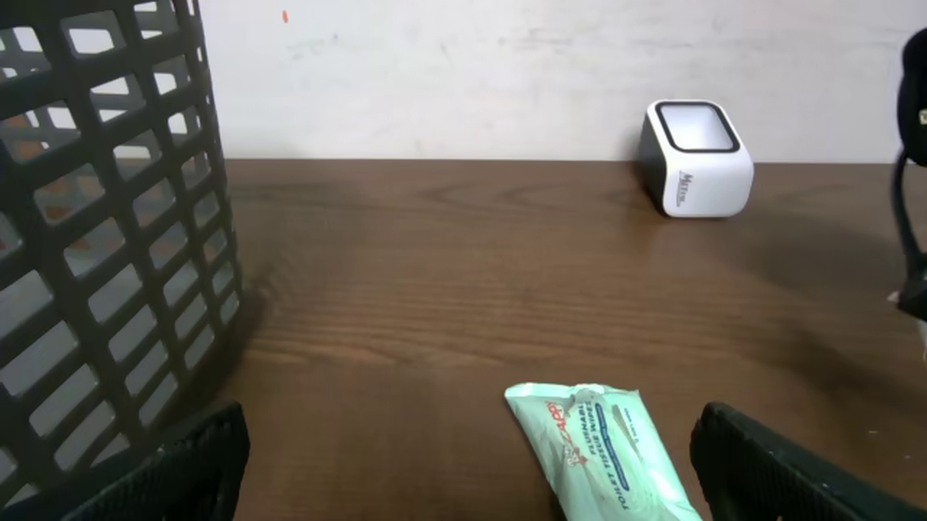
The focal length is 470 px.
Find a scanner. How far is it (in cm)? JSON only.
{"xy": [697, 158], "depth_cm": 44.8}
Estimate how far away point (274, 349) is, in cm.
33.0
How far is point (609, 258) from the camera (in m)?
0.425
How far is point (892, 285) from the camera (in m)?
0.393
